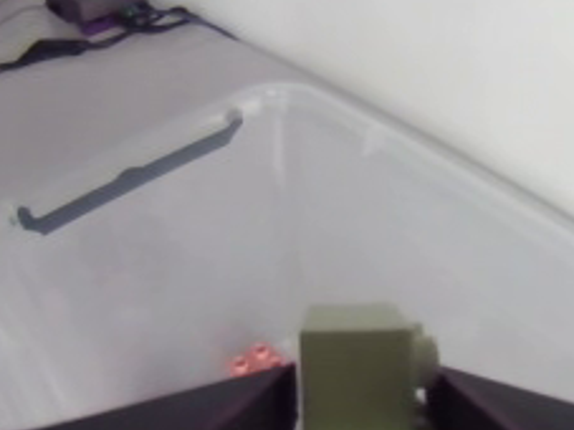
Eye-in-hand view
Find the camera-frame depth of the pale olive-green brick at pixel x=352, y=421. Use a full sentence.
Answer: From the lens, the pale olive-green brick at pixel x=352, y=421 is about 97 millimeters away.
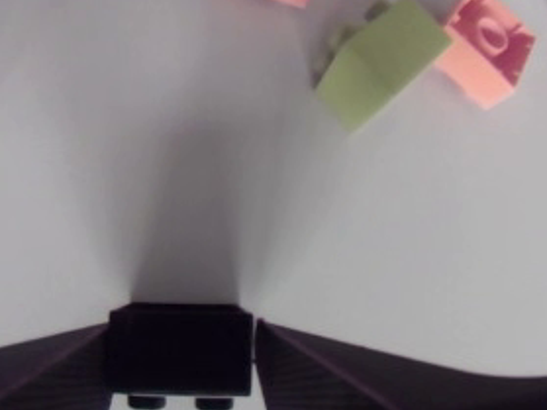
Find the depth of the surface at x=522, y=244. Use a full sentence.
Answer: From the lens, the surface at x=522, y=244 is about 146 millimeters away.
